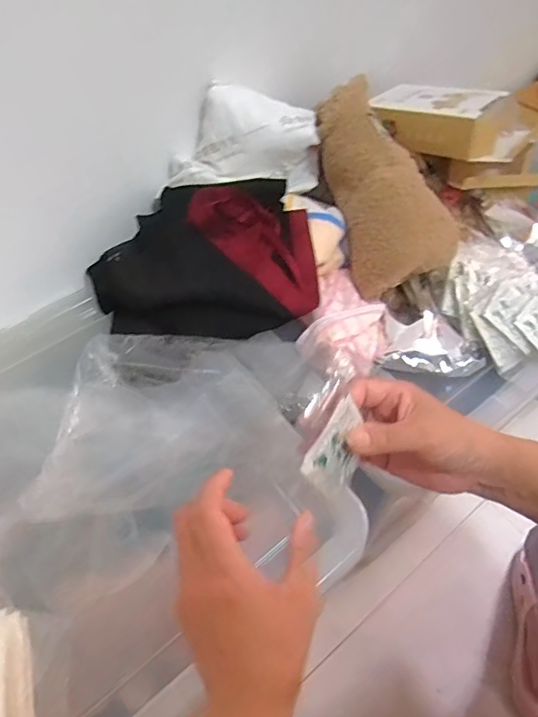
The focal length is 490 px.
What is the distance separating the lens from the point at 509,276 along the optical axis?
1.959ft

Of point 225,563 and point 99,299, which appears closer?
point 225,563

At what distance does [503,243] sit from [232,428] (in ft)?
1.45

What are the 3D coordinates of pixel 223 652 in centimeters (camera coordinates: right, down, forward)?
(-2.5, 16.1, 26.9)

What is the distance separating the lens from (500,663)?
728 millimetres

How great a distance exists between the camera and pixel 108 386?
0.55 meters

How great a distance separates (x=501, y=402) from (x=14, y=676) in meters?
0.52

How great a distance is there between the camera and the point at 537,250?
0.68 metres

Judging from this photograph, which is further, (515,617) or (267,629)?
(515,617)

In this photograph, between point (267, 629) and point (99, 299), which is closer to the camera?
point (267, 629)

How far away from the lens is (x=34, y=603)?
46.2cm

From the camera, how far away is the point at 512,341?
1.892ft

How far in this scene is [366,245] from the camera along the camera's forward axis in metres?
0.58

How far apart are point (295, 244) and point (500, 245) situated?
292 mm

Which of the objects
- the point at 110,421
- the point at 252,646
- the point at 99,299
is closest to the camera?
the point at 252,646

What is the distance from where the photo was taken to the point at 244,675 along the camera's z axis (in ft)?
0.87

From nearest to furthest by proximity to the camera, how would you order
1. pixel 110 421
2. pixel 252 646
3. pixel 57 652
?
pixel 252 646 → pixel 57 652 → pixel 110 421

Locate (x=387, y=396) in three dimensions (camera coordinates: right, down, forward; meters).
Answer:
(0.089, 0.029, 0.371)

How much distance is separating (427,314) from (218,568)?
0.42 m

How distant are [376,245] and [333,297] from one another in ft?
0.26

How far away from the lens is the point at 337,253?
614mm

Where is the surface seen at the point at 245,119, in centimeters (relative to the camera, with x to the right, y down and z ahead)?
(-2.9, -28.9, 59.4)

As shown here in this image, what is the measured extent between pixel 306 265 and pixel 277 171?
0.15m
